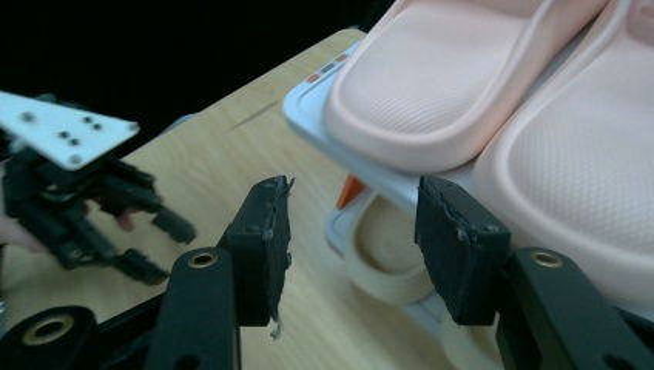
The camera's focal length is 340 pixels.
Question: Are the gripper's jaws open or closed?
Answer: Open

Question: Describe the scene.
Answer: A pair of pale pink slippers sits on the upper level of a white rack on a light wooden table, with beige footwear on the level below. The black jaws of a gripper are in the foreground, and another black mechanical device with a white plate is on the left. The background is dark.

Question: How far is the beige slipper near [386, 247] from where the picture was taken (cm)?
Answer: 28

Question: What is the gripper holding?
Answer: The gripper isn't holding anything.

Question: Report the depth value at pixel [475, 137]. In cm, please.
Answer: 16

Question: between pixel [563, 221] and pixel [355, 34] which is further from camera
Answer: pixel [355, 34]

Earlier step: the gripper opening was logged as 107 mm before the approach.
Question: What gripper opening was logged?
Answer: The logged gripper opening was 107 mm.

